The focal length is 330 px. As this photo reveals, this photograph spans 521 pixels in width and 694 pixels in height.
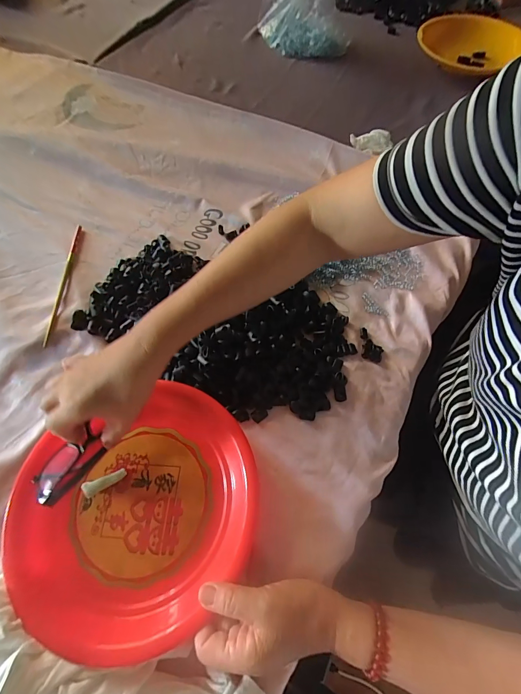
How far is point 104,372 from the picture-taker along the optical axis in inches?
11.83

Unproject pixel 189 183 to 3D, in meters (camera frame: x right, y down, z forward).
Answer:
(-0.127, -0.291, 0.581)

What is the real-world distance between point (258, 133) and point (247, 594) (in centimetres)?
69.7

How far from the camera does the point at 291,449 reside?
0.40 meters

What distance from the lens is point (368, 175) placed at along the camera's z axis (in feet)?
0.92

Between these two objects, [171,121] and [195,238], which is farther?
[171,121]

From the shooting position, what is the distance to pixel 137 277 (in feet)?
1.54

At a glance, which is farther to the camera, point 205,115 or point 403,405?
point 205,115

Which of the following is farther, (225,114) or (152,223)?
(225,114)

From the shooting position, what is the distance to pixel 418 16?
77.9 centimetres

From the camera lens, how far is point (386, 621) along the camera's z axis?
29.0cm

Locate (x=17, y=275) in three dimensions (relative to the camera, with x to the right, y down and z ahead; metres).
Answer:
(-0.369, -0.108, 0.497)

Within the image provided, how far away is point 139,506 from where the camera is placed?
359 millimetres

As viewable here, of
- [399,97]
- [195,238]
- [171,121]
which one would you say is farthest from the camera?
[399,97]

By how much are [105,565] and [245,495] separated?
15.7cm

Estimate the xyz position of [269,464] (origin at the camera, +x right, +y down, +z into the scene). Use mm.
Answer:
(10, 139, 387)

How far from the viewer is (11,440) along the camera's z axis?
39.7cm

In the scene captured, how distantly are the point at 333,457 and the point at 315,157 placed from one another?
52.5 centimetres

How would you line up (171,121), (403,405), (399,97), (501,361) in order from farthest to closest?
1. (399,97)
2. (171,121)
3. (403,405)
4. (501,361)

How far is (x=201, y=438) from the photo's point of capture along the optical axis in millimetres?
385

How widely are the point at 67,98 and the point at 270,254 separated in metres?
0.66

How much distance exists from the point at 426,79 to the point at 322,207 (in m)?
0.72

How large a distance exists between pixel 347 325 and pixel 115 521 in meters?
0.37
